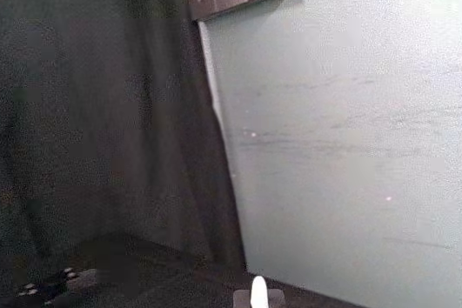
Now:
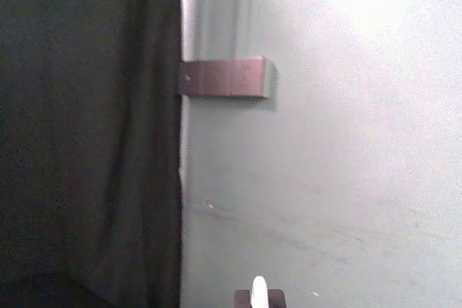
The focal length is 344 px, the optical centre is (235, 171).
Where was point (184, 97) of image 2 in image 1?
[200, 23]
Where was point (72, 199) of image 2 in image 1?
[110, 155]
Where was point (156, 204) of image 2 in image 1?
[196, 145]
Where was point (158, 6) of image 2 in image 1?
out of view
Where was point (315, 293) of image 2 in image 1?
[388, 198]
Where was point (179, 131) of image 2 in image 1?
[203, 62]
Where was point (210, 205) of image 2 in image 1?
[253, 134]
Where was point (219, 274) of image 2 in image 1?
[277, 205]
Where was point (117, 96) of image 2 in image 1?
[129, 35]
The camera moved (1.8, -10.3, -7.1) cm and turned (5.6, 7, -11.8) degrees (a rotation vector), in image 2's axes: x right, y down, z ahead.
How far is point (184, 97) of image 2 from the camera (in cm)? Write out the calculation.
Same point in image 1: (200, 23)
Lens distortion: small
Corrected for the turn = (200, 23) rotated by (-5.6, -7, 11.8) degrees = (186, 51)
Shift in y = 51 - 97 = -46 px
Pixels from centre = 51 - 171 = -120 px
Depth = (focal length * move down - pixels from centre * move ahead) / shift = (344 * (-10.3) - (-120) * (-7.1)) / (-46) = (-3543.2 - 852) / (-46) = -4395.2 / (-46) = 95.5 cm
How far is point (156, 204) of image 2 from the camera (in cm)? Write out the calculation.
Same point in image 1: (196, 145)
Lens distortion: small
Corrected for the turn = (196, 145) rotated by (-5.6, -7, 11.8) degrees = (156, 166)
Shift in y = 166 - 204 = -38 px
Pixels from centre = 166 - 171 = -5 px
Depth = (focal length * move down - pixels from centre * move ahead) / shift = (344 * (-10.3) - (-5) * (-7.1)) / (-38) = (-3543.2 - 35.5) / (-38) = -3578.7 / (-38) = 94.2 cm
